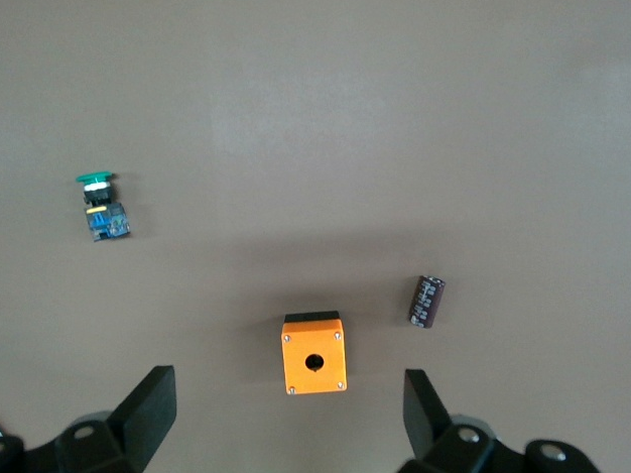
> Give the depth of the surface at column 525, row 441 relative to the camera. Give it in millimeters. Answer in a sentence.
From where the picture was taken, the surface at column 525, row 441 is about 553mm away.
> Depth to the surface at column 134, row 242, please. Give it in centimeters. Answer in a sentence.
The camera is separated from the surface at column 134, row 242 by 49.0cm.
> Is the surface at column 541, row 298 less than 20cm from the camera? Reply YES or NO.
NO
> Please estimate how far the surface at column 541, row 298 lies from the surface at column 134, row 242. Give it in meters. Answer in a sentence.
A string stretched from the surface at column 541, row 298 to the surface at column 134, row 242 would measure 0.535m.
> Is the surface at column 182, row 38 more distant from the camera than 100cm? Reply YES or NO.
NO
